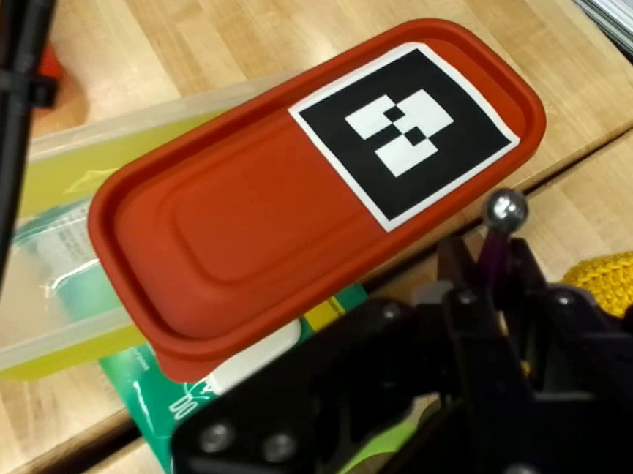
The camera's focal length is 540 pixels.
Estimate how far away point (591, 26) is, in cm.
49.5
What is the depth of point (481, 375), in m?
0.093
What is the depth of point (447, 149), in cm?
28.9
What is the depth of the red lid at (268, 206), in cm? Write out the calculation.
True size ~ 23.4 cm
Edge pixels: (121, 298), (502, 60)
Size in the image = sqrt((502 - 121)**2 + (298 - 60)**2) = 449 px
Distance from the camera = focal length * true size / size in the image = 540 * 23.4 / 449 = 28.1 cm
